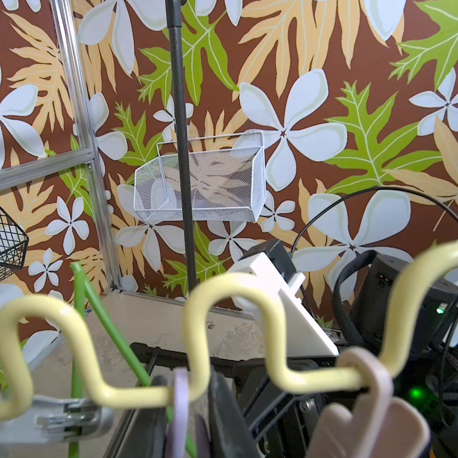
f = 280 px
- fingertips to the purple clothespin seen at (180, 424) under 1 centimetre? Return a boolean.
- false
